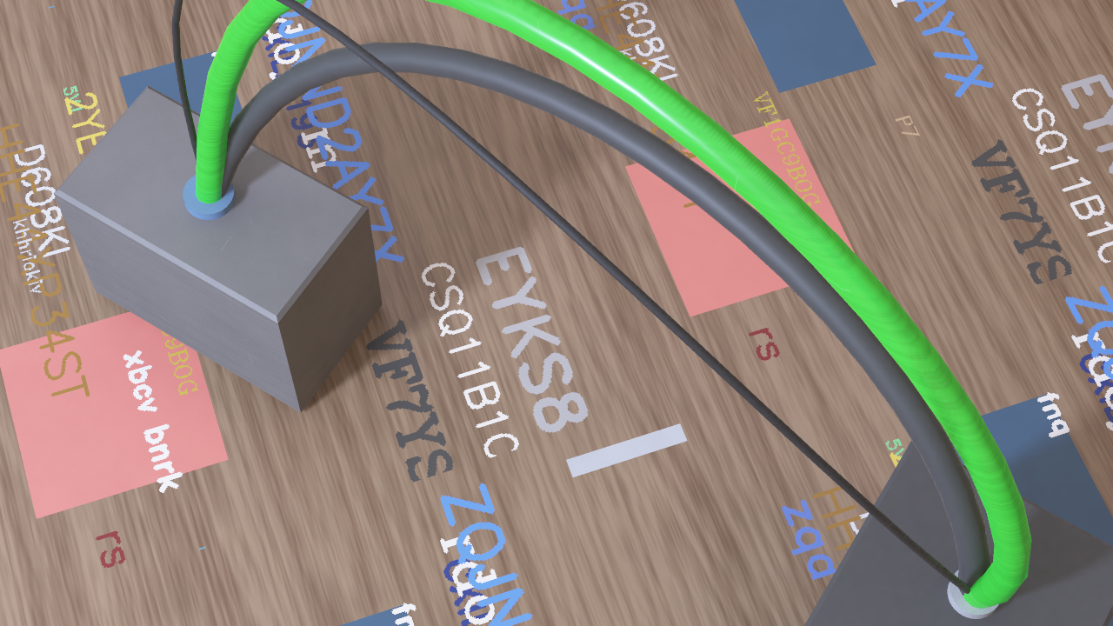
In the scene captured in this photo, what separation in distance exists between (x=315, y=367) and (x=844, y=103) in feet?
1.055

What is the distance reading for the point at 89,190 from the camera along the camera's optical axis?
0.855 metres

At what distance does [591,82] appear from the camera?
1007 millimetres

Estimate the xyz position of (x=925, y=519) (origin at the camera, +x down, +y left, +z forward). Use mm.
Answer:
(83, -148, 751)

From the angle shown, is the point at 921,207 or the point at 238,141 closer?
the point at 238,141

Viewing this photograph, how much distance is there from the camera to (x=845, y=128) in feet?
3.266

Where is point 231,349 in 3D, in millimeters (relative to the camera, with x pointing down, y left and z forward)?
(17, 155, 892)

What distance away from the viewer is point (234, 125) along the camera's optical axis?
818 mm

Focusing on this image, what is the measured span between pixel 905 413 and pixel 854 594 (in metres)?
0.090

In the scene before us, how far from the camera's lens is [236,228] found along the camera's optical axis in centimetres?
84.7

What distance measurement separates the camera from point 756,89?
1.006 m

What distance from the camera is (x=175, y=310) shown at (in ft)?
2.933

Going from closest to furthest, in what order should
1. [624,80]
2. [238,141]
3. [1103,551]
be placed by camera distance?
[624,80] → [1103,551] → [238,141]

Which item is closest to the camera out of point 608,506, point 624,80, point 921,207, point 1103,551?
point 624,80

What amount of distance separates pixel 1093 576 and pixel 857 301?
193 millimetres

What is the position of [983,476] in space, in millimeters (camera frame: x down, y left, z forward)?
(57, -149, 652)

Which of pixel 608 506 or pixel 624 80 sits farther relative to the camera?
pixel 608 506

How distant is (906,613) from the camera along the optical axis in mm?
732

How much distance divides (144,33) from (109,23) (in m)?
0.021

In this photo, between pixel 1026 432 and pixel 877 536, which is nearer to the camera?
pixel 877 536

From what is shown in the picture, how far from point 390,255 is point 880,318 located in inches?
15.05

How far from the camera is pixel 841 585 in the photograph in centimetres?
73.7
